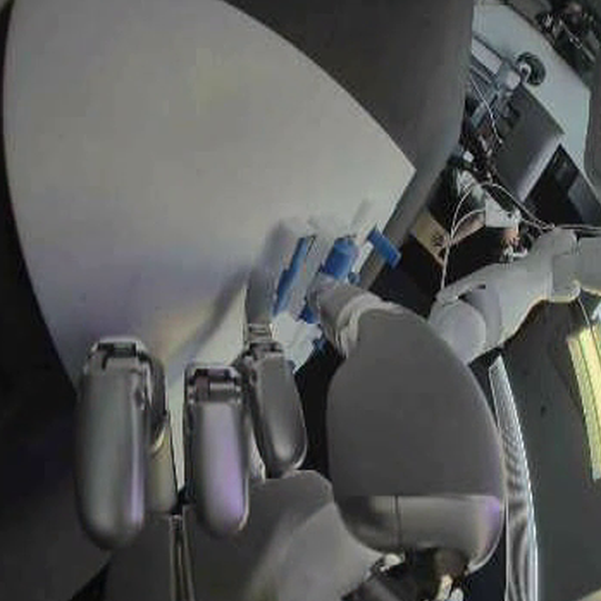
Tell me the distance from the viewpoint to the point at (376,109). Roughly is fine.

roughly 13 centimeters

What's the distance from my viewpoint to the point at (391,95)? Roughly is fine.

roughly 14 centimeters

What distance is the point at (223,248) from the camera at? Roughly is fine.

roughly 10 centimeters

